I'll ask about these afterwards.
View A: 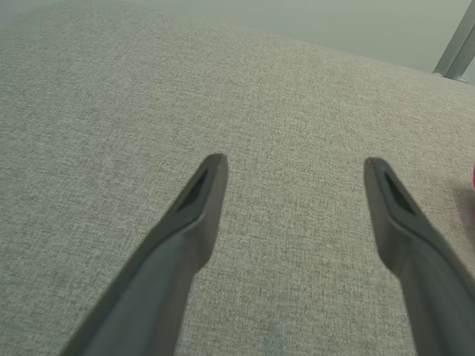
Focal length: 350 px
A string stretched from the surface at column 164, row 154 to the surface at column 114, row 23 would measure 19 cm.
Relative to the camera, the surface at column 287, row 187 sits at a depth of 21 cm.
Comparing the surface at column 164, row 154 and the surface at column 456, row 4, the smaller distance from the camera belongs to the surface at column 164, row 154.
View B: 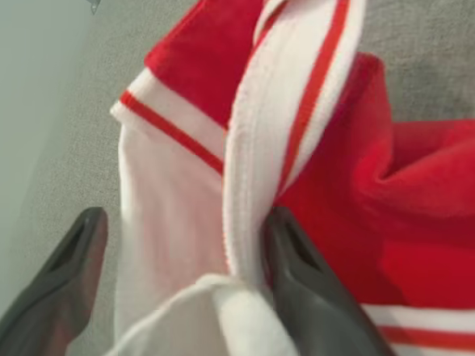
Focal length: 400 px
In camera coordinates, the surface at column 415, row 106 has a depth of 16 cm.
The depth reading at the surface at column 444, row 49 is 16 cm.
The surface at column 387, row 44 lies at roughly 18 cm from the camera.
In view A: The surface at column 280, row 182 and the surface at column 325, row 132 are 6 cm apart.
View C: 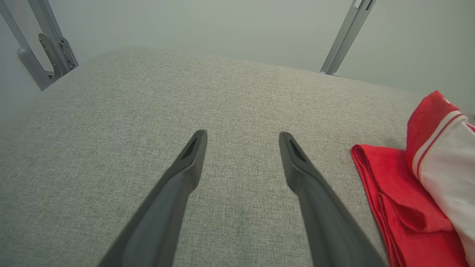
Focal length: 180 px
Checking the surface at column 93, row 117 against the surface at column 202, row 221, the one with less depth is the surface at column 202, row 221.
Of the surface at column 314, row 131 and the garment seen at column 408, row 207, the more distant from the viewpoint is the surface at column 314, row 131.
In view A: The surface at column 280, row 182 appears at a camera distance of 21 cm.
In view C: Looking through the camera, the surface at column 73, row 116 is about 20 cm away.
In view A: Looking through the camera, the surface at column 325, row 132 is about 25 cm away.
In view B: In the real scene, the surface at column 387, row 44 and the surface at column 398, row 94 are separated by 3 cm, point to point.
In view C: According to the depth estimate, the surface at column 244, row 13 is 53 cm from the camera.
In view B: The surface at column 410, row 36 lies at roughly 17 cm from the camera.
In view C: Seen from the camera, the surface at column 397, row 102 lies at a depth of 32 cm.
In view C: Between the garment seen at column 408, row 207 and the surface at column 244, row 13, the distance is 56 cm.
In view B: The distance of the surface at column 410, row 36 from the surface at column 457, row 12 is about 2 cm.
